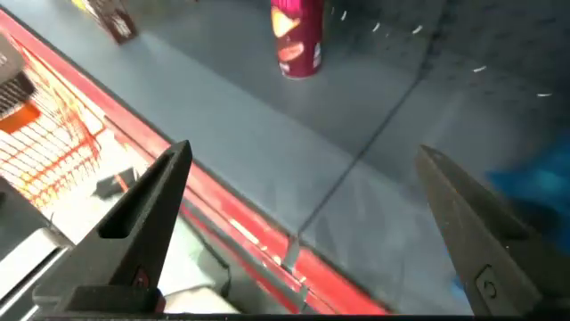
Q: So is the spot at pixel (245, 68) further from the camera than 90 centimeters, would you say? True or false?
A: False.
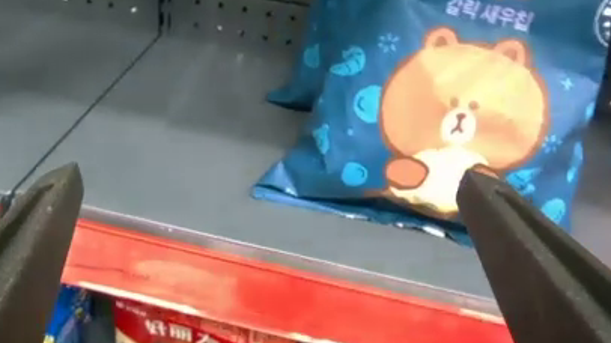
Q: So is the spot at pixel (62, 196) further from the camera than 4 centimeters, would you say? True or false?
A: True.
